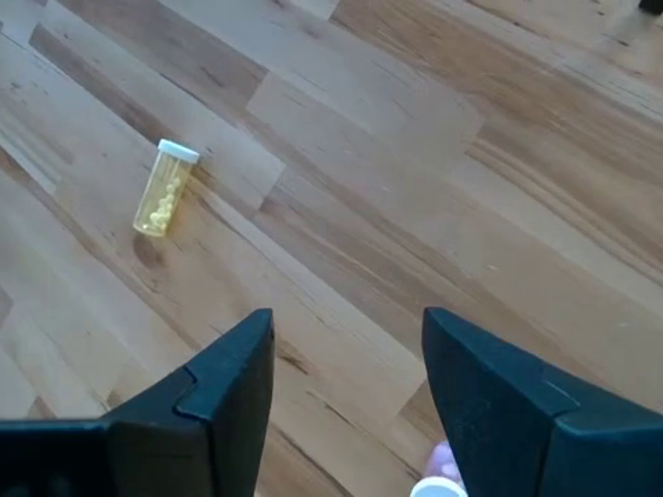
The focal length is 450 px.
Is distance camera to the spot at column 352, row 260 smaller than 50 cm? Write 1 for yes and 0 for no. 1
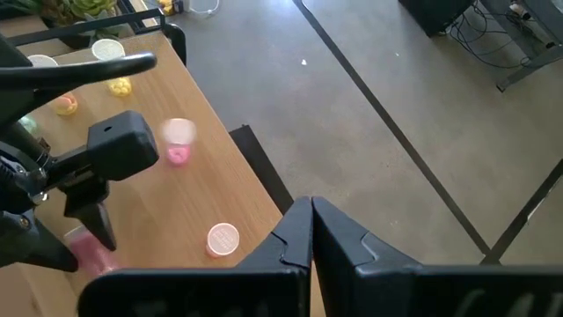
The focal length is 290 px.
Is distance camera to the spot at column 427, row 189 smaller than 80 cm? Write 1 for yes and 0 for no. 0
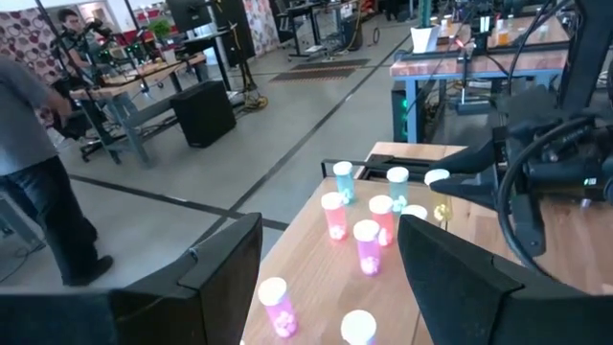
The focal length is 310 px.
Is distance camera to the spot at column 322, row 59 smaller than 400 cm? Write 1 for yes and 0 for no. 0
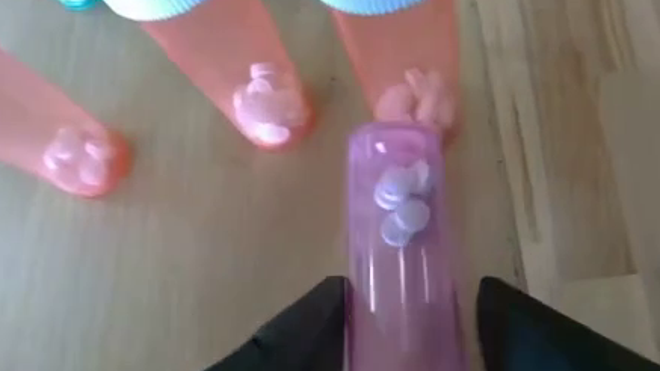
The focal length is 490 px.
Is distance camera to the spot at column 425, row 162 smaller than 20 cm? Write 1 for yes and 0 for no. 1
